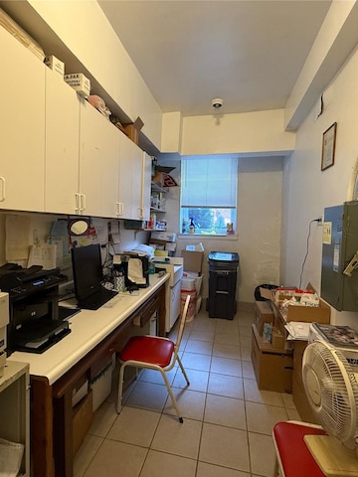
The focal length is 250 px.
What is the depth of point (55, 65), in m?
1.385
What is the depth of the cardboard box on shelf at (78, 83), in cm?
155.3
